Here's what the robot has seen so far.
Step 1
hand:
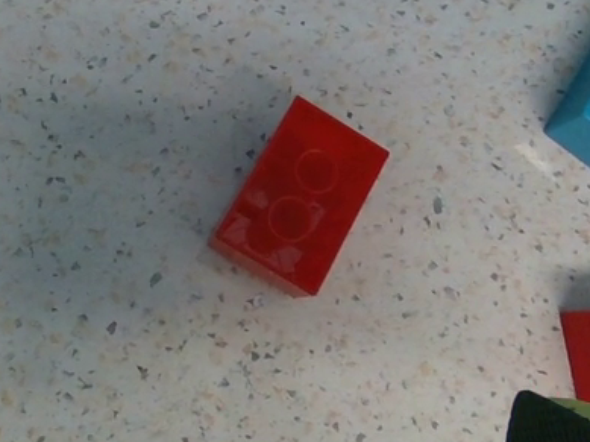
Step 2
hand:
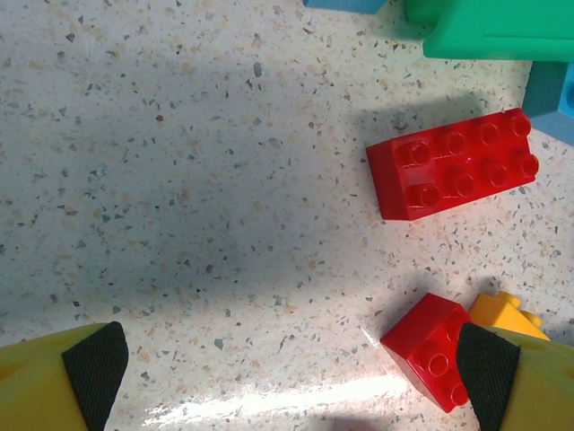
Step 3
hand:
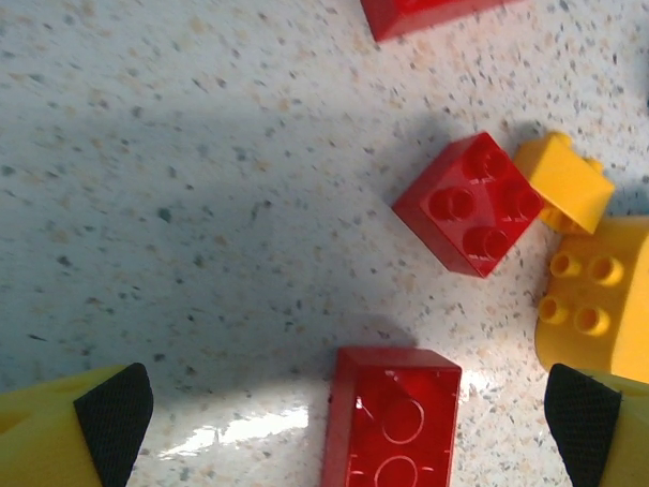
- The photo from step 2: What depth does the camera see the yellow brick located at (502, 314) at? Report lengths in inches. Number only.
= 5.8
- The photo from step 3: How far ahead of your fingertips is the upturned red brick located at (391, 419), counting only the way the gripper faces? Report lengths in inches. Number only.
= 0.4
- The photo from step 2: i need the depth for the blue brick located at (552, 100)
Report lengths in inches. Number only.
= 6.0
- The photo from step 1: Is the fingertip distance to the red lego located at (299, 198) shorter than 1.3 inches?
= No
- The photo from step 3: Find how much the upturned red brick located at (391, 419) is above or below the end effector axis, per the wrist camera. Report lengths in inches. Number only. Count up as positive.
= -0.8
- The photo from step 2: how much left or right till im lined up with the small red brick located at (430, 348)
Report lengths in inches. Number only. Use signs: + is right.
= 2.1
